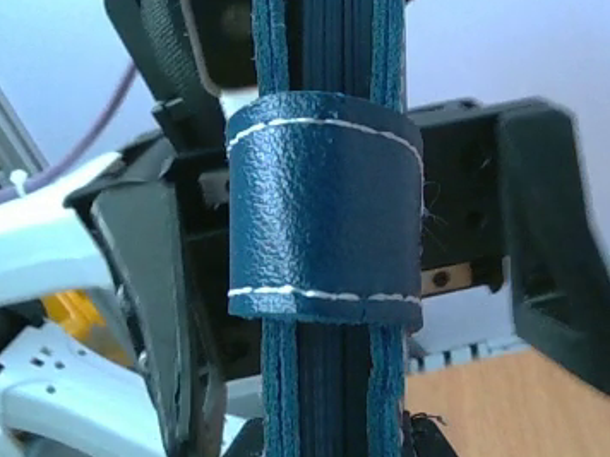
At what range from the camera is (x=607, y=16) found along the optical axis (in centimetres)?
56.5

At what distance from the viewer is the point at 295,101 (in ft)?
0.218

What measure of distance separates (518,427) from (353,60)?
57.3 centimetres

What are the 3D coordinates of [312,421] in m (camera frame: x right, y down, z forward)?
(0.001, 0.020, 0.071)

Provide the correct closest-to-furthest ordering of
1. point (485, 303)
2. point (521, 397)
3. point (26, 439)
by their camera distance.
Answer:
point (521, 397) → point (485, 303) → point (26, 439)

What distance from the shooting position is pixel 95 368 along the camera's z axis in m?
0.455

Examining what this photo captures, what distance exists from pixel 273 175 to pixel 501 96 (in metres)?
0.590

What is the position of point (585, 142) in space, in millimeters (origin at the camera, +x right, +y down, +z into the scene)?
(266, -81, 627)

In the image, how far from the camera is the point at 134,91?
65.6 cm

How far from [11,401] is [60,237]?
0.160 meters

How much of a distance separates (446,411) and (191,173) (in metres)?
0.502

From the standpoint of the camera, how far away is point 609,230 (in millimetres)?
670

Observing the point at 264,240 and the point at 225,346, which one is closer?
the point at 264,240

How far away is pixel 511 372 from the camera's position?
64.1 centimetres

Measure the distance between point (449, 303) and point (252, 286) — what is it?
27.54 inches

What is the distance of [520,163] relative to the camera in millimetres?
174

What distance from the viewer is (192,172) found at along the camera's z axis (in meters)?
0.198

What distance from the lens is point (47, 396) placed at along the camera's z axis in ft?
1.432

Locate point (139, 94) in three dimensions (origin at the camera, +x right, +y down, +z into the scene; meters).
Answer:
(-0.160, -0.130, 0.658)

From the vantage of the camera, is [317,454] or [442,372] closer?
[317,454]

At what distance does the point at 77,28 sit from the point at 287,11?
0.620 metres

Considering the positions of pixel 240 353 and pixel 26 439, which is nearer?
pixel 240 353

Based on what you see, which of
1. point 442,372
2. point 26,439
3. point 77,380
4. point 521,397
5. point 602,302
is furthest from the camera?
point 26,439
